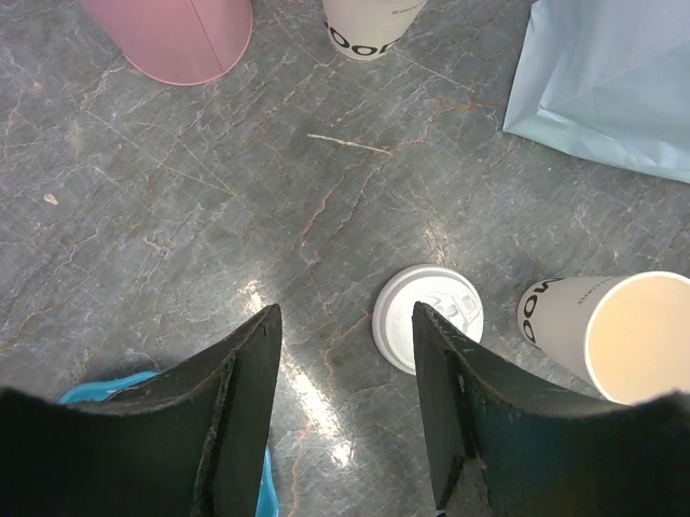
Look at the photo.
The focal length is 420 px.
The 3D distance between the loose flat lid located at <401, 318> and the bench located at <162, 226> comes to 19.9 cm.
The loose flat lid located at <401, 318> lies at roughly 32.8 cm from the camera.
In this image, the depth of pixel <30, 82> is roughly 31.4 cm.
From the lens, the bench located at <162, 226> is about 32.7 cm away.
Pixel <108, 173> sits 32.1 cm from the camera.
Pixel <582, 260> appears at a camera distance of 36.6 cm.
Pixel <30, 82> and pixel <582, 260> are 46.5 cm apart.
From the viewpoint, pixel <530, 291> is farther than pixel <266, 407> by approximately 22.9 cm.
